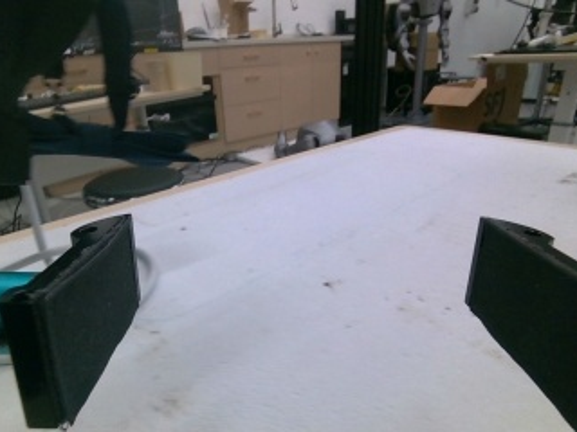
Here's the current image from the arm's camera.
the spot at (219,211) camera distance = 15.4 inches
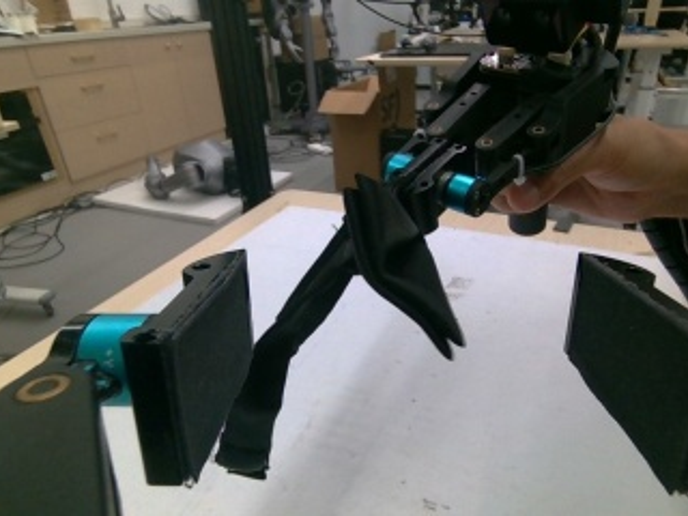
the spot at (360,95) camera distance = 88.9 inches
